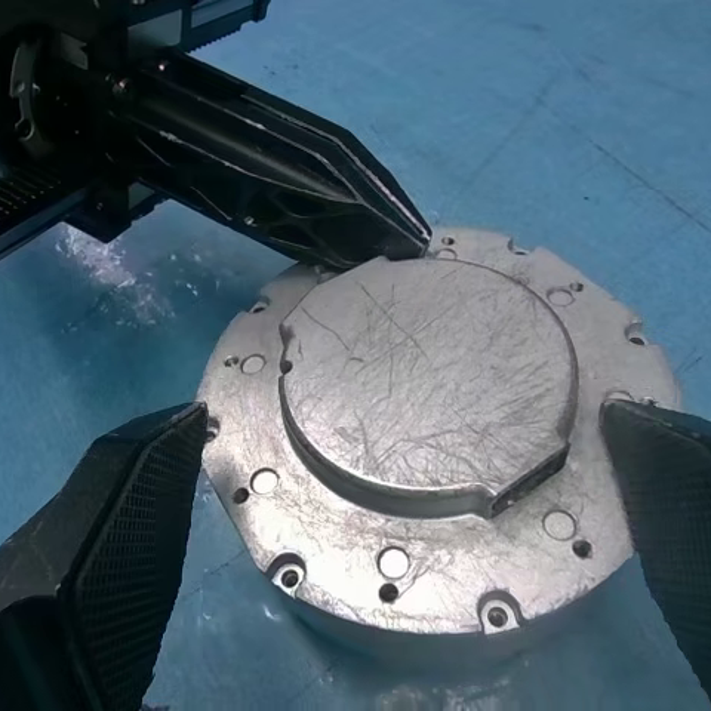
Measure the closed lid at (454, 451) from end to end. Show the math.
Actual size ≈ 9.1 cm
Endpoints: (282, 274), (589, 590)
Size in the image = sqrt((589 - 282)^2 + (590 - 274)^2) = 441 px
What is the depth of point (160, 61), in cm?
13.4
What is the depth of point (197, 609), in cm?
13.7
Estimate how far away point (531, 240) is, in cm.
18.9
